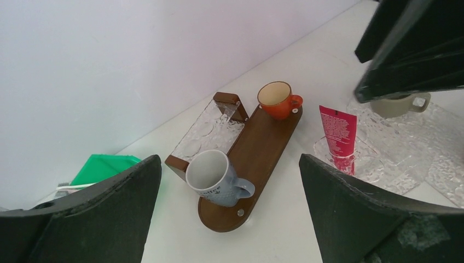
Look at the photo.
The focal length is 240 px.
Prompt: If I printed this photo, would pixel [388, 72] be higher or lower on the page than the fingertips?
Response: higher

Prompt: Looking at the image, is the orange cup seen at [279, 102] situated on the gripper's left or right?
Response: right

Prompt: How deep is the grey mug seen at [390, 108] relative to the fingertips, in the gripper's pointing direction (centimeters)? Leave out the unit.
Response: 18.8

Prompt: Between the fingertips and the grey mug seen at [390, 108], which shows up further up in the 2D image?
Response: the grey mug seen at [390, 108]

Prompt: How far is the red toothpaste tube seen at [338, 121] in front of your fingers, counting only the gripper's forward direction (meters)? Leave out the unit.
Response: 0.105

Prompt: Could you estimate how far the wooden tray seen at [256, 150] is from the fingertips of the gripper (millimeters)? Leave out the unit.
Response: 302

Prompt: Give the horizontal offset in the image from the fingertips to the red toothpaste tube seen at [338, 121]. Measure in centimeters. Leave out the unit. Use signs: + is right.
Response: 12.7

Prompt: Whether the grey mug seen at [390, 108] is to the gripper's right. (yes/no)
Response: yes

